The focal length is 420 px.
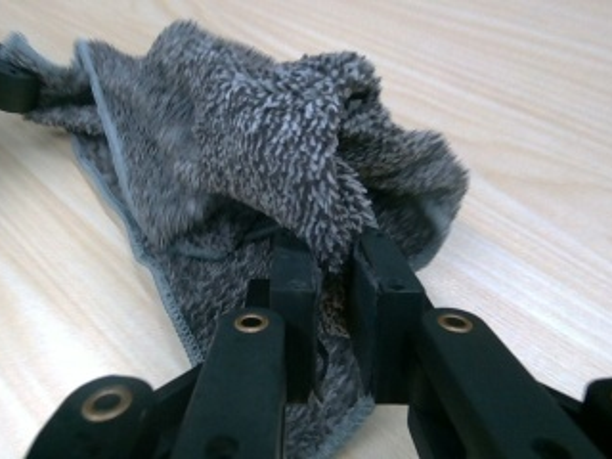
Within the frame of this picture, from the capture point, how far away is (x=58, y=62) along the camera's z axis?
0.258 m

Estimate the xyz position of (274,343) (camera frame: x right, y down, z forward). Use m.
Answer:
(-0.005, 0.018, 0.066)

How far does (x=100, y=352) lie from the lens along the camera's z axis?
157 millimetres

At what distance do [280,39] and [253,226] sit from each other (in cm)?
15.9

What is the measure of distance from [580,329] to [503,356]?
0.120 metres

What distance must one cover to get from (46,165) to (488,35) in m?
0.264

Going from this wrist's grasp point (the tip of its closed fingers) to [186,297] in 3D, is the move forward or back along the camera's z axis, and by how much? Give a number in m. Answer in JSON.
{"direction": "forward", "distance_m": 0.049}

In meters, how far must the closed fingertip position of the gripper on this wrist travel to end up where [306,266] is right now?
0.028

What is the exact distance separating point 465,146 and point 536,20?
122 millimetres

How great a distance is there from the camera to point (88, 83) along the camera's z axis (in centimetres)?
20.8

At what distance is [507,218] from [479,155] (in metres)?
0.037

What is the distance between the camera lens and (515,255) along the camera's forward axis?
174 millimetres

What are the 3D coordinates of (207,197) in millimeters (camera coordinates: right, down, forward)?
(-34, -11, 142)

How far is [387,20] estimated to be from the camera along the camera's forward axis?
0.267 m

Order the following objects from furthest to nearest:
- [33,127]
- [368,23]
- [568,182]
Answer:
[368,23], [33,127], [568,182]

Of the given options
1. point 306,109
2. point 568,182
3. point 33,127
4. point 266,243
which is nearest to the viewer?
point 306,109

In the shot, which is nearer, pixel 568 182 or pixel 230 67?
pixel 230 67

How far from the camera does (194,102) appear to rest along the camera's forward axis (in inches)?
5.51

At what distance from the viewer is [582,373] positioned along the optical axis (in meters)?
0.148

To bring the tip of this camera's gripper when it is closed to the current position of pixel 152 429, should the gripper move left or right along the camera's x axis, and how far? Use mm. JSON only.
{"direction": "left", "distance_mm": 26}

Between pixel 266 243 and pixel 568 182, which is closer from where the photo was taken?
pixel 266 243

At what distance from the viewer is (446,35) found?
0.838ft

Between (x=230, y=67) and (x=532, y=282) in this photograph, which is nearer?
(x=230, y=67)

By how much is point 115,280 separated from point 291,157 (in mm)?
118

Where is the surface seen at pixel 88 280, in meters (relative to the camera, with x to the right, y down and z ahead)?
(-0.093, 0.022, 0.174)

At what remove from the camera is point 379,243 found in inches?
3.63

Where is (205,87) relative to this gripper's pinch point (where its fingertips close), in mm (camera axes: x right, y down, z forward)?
(-35, -50, 12)
